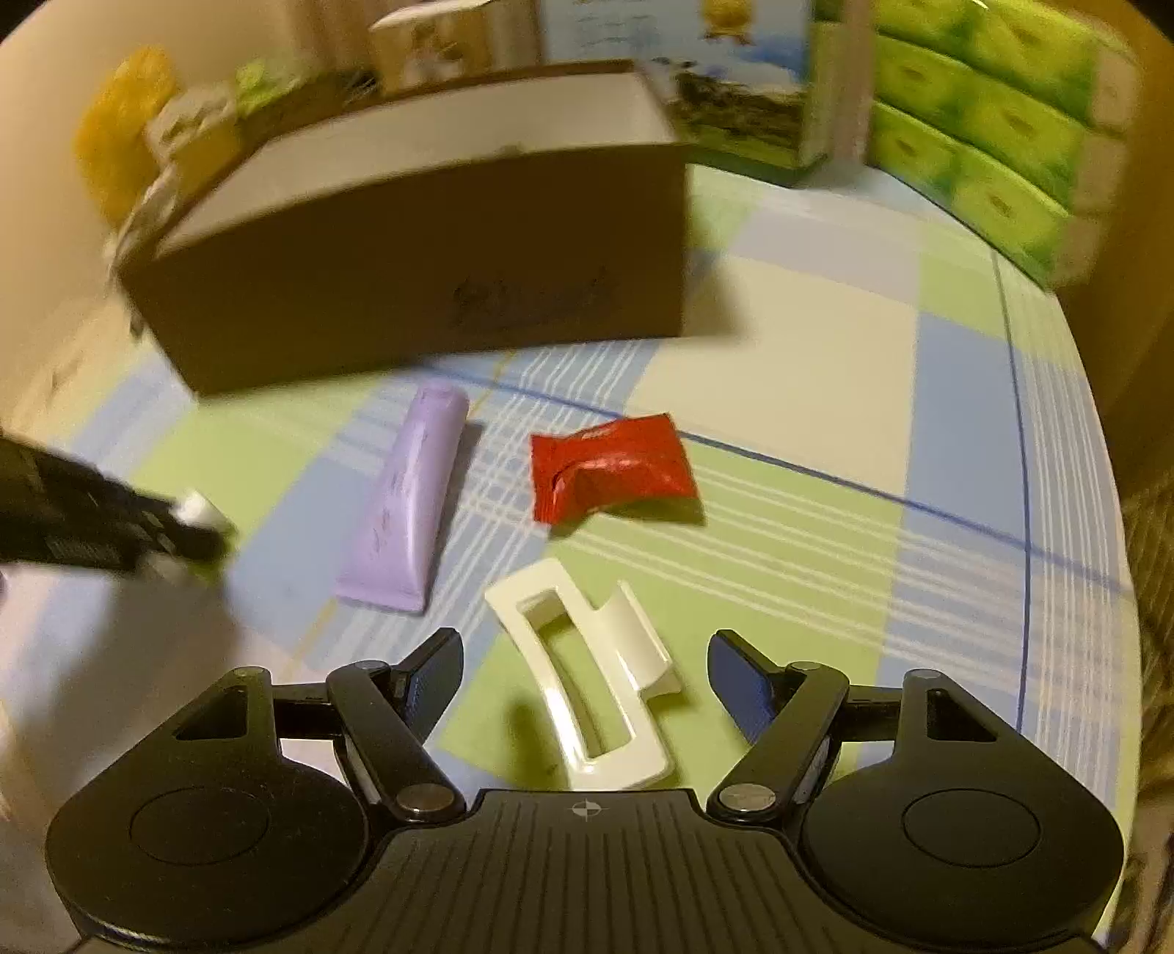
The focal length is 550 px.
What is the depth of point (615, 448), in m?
0.228
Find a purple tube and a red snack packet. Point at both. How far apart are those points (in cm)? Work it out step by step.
Purple tube: at (410, 500), depth ≈ 22.7 cm
Red snack packet: at (613, 474), depth ≈ 22.4 cm
Offset in the image plane ≈ 8.7 cm
Depth offset = 22.7 − 22.4 = 0.3 cm
Straight-line distance = √(offset in the image plane² + depth offset²) = √(8.7² + 0.3²) = 8.7 cm
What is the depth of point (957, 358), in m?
0.278
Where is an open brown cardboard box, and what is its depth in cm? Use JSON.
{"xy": [410, 293], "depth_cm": 26.5}
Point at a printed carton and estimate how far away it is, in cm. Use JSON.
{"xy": [734, 73], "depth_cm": 34.6}
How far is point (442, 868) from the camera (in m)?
0.045
